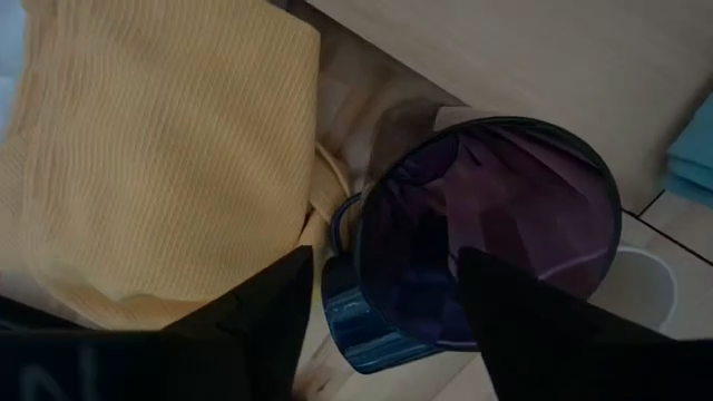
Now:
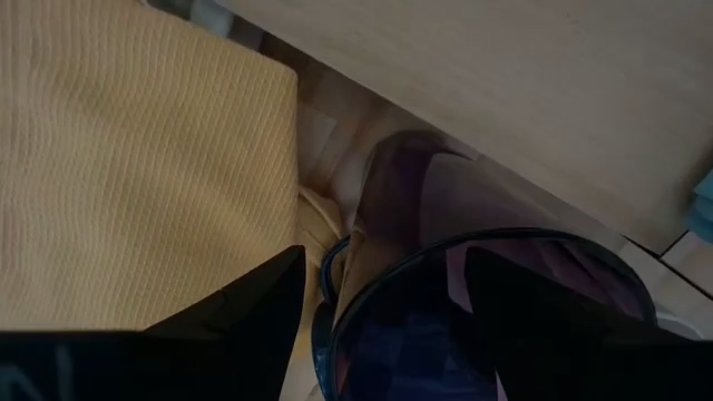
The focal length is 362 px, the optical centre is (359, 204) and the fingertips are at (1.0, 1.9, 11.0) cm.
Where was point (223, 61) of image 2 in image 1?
[258, 18]
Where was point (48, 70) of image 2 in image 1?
[105, 18]
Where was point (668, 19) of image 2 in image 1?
out of view
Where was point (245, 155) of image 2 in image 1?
[271, 105]
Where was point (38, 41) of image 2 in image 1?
out of view
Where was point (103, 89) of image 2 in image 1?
[151, 37]
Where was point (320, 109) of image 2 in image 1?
[335, 76]
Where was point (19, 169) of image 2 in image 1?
[70, 108]
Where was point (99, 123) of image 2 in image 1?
[147, 68]
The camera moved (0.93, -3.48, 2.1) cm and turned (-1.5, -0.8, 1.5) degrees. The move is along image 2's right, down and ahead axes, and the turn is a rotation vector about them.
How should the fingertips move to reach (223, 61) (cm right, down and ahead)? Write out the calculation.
Same point in image 1: (258, 18)
Lens distortion: small
Corrected for the turn = (258, 18) rotated by (1.5, 0.8, -1.5) degrees = (257, 9)
Disparity in y = 9 - 61 = -52 px
Pixels from centre = 9 - 204 = -195 px
Depth = (focal length * move down - pixels from centre * move ahead) / disparity = (362 * (-3.48) - (-195) * 2.1) / (-52) = (-1259.76 - (-409.5)) / (-52) = -850.26 / (-52) = 16.4 cm
Right of the camera = (x - centre x) * depth / focal length = (223 - 359) * 16.4 / 362 = -6.2 cm
Down from the camera = (y - centre y) * depth / focal length = (61 - 204) * 16.4 / 362 = -6.5 cm
From the fingertips = (right, down, depth) - fingertips = (-6.2, -6.5, 16.4) - (1.0, 1.9, 11.0) = (-7.2, -8.4, 5.4) cm
Between the fingers? no
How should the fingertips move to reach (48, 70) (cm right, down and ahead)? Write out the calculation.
Same point in image 1: (105, 18)
Lens distortion: small
Corrected for the turn = (105, 18) rotated by (1.5, 0.8, -1.5) degrees = (104, 14)
Disparity in x = 104 - 48 = 56 px
Pixels from centre = 104 - 359 = -255 px
Depth = (focal length * move right - pixels from centre * move ahead) / disparity = (362 * 0.93 - (-255) * 2.1) / 56 = (336.66 - (-535.5)) / 56 = 872.16 / 56 = 15.6 cm
Right of the camera ≈ -13.6 cm
Down from the camera ≈ -5.8 cm
From the fingertips = (right, down, depth) - fingertips = (-13.6, -5.8, 15.6) - (1.0, 1.9, 11.0) = (-14.6, -7.7, 4.6) cm
Between the fingers? no
